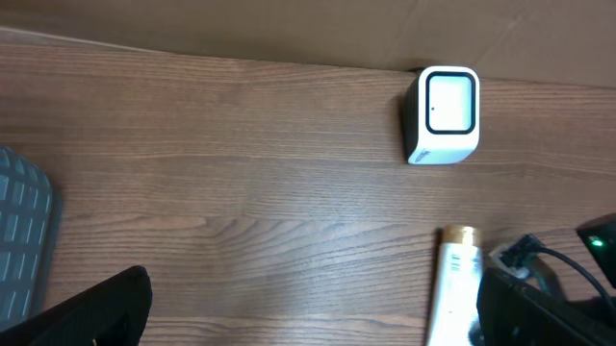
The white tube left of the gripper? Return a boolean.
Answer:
false
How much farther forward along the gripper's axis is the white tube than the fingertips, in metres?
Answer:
0.234
